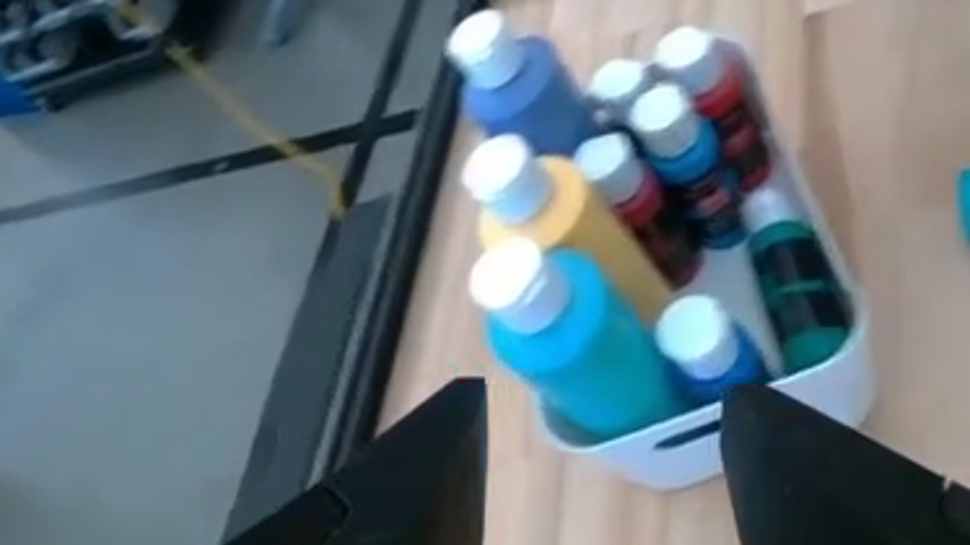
What lateral and vertical jog brings the TCP onto the line toward the tray at <696, 455>? Roughly is fine. 6 centimetres right, then 13 centimetres down
What distance is the tray at <696, 455> from the camera at? Roughly is fine. Roughly 35 centimetres
